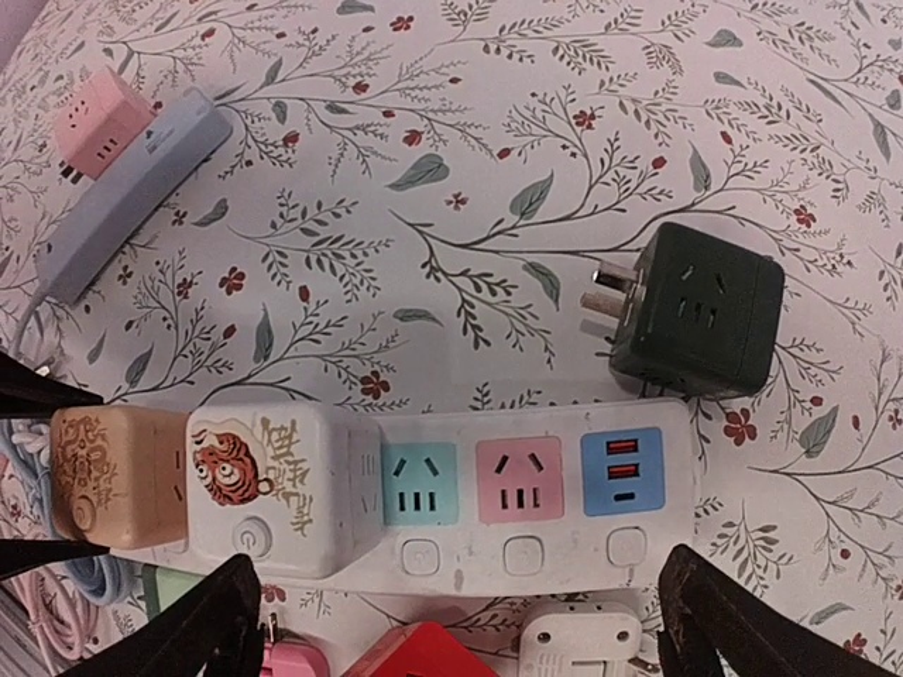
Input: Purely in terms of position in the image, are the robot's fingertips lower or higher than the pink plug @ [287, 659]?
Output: The robot's fingertips are higher in the image.
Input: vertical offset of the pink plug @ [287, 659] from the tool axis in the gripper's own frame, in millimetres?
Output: In the end effector's frame, the vertical correction needed to align with the pink plug @ [287, 659] is 141 millimetres down.
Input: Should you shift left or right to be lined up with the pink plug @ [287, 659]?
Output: In this image, the pink plug @ [287, 659] sits on the gripper's left.
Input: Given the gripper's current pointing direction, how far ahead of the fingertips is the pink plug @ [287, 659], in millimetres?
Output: The along-axis distance from the fingertips to the pink plug @ [287, 659] works out to 46 millimetres.
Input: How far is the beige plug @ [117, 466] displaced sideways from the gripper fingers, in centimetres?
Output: Taken left-right from the claw, the beige plug @ [117, 466] is located 12.5 centimetres to the left.
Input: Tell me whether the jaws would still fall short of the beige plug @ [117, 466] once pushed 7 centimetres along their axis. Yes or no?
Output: No.
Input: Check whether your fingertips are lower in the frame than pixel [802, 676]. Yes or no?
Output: No.
